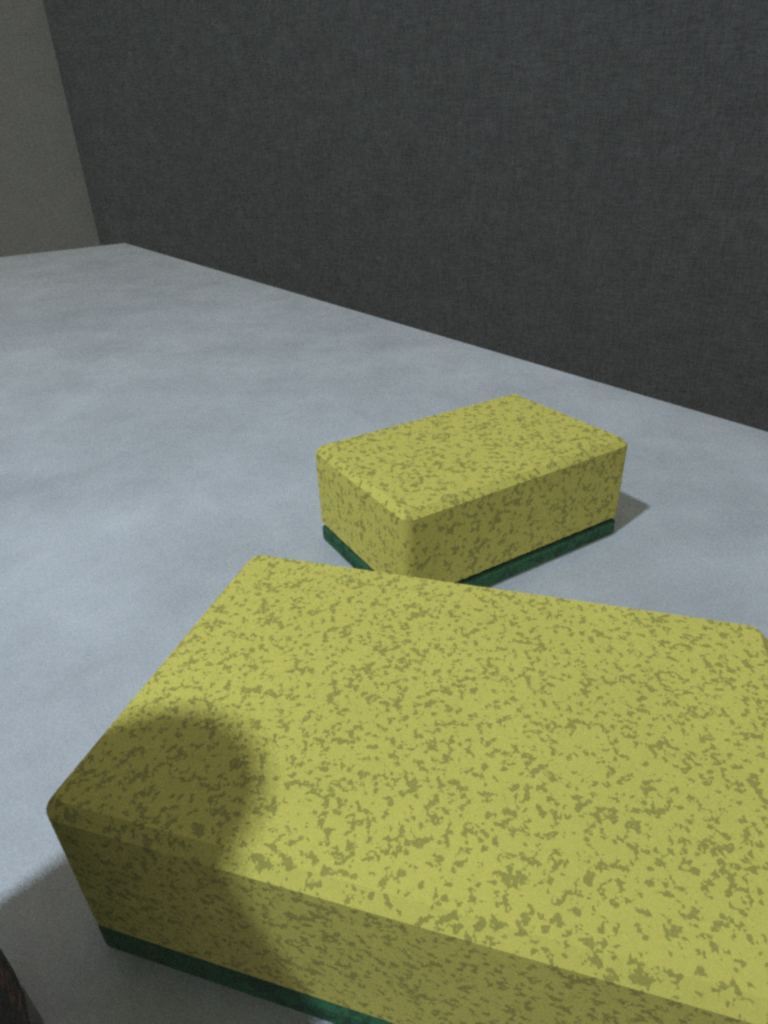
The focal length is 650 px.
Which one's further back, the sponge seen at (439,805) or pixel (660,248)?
pixel (660,248)
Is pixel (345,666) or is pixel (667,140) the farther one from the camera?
pixel (667,140)
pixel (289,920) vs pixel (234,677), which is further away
pixel (234,677)
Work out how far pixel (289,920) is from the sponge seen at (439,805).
approximately 27 mm
